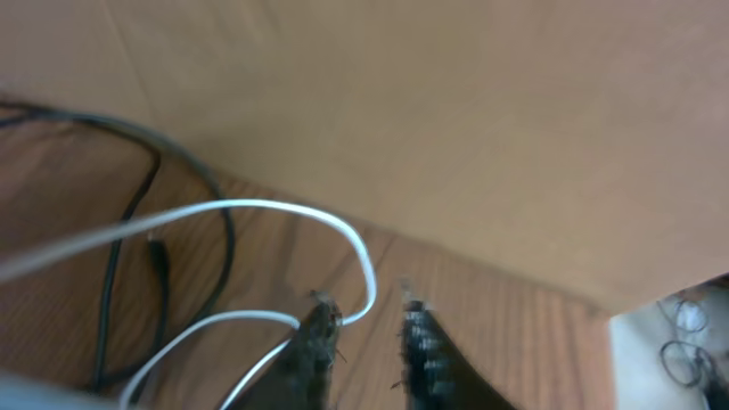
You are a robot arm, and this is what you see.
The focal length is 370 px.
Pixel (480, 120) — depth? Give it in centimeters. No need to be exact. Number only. 19
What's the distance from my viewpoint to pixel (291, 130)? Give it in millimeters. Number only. 241
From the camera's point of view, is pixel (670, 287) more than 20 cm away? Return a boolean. True
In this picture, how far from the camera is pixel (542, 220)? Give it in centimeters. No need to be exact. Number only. 24
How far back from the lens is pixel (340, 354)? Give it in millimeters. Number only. 245
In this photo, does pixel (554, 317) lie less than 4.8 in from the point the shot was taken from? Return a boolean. False
